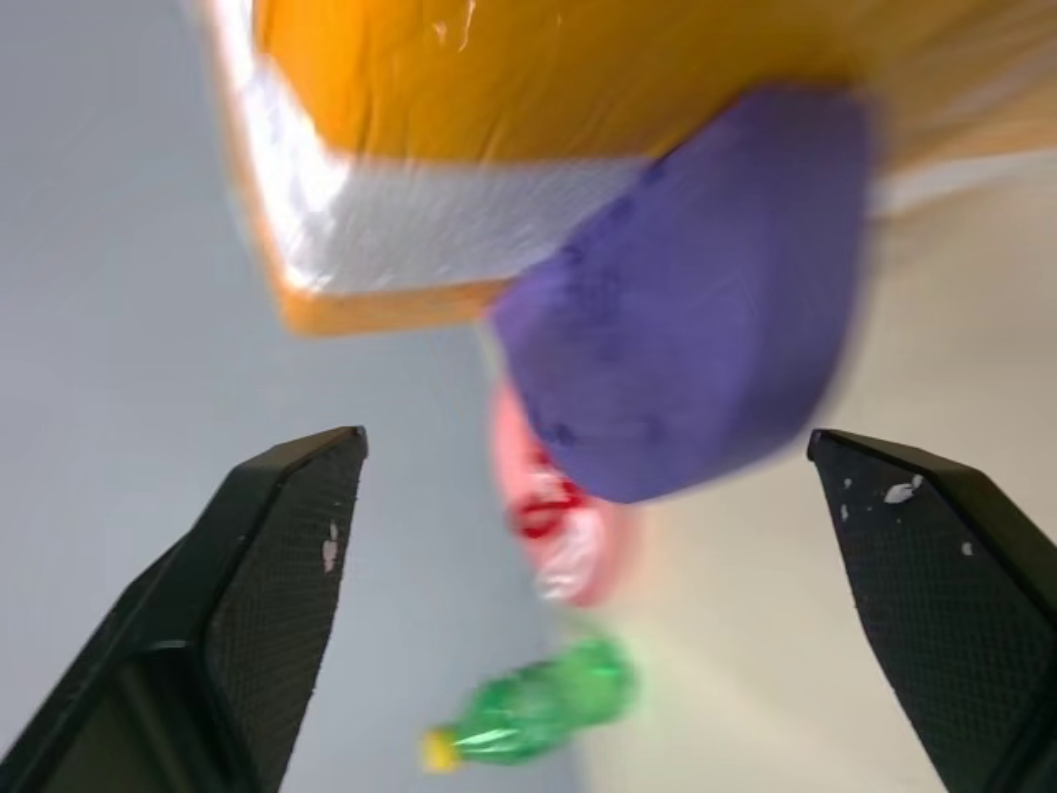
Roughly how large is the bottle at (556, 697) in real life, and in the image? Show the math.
True size: about 16.2 cm
Opposite edges: (425, 761), (629, 663)
Apparent size = sqrt((629 - 425)^2 + (761 - 663)^2) = 226 px
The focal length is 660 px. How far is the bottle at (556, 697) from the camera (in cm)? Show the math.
Depth = focal length * true size / apparent size = 660 * 16.2 / 226 = 47.3 cm
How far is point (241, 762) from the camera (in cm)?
6.3
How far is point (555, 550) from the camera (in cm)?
51.9
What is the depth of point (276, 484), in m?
0.073
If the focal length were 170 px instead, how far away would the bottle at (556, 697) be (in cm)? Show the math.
Depth = focal length * true size / apparent size = 170 * 16.2 / 226 = 12.2 cm
